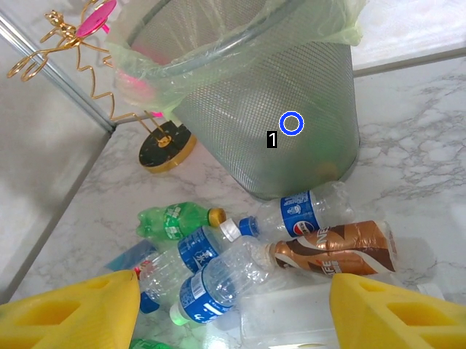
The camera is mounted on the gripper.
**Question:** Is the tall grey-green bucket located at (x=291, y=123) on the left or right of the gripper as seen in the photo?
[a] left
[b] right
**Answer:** [b]

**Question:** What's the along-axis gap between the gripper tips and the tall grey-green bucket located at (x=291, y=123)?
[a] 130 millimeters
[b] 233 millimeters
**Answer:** [b]

